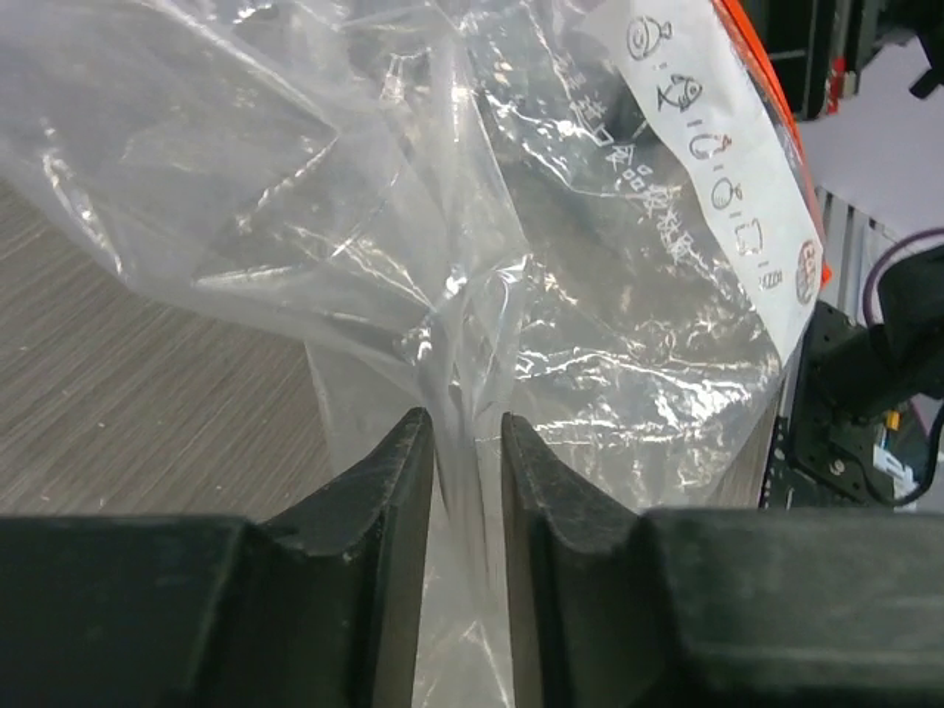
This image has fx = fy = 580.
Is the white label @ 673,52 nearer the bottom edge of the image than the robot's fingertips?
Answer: No
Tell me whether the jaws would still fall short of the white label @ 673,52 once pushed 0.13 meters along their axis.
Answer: No
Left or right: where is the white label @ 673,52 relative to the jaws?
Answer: right
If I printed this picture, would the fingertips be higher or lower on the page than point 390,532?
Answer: Higher
